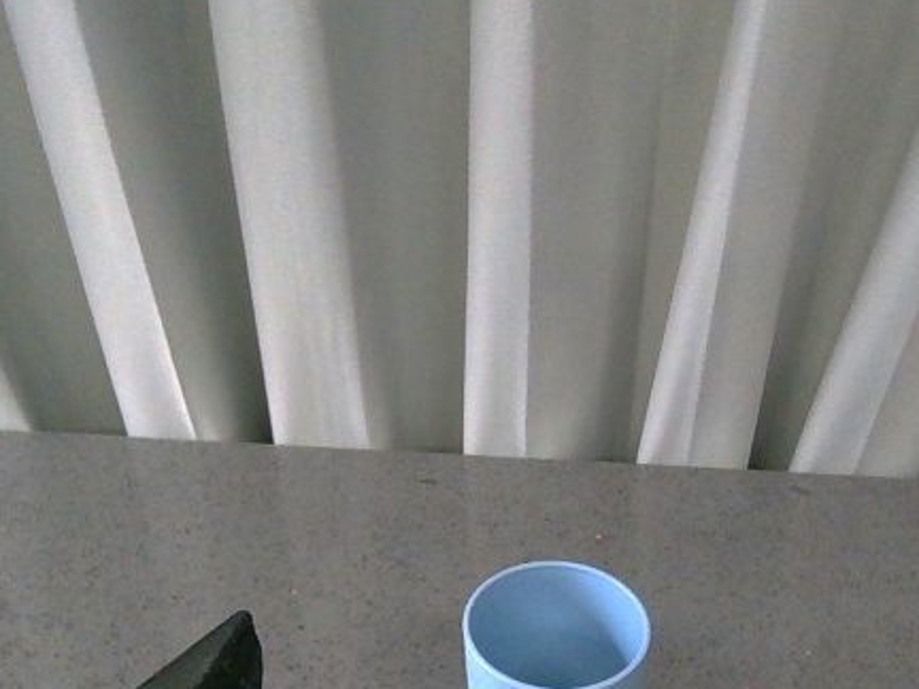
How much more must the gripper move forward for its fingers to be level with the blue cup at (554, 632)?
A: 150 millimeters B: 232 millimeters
B
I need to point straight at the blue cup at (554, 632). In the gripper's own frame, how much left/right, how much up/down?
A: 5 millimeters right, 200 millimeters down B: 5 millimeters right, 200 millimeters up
A
